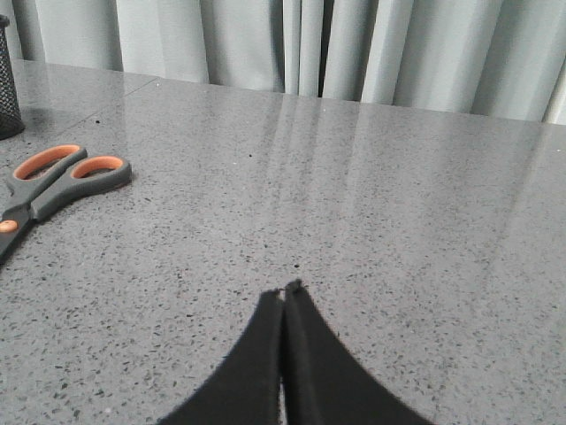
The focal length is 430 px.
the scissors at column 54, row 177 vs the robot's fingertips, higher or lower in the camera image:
Higher.
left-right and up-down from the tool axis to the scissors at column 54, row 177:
Left by 16.3 centimeters; down by 2.1 centimeters.
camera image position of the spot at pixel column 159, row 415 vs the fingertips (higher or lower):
Lower.
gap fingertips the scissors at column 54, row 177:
26.0 centimeters.
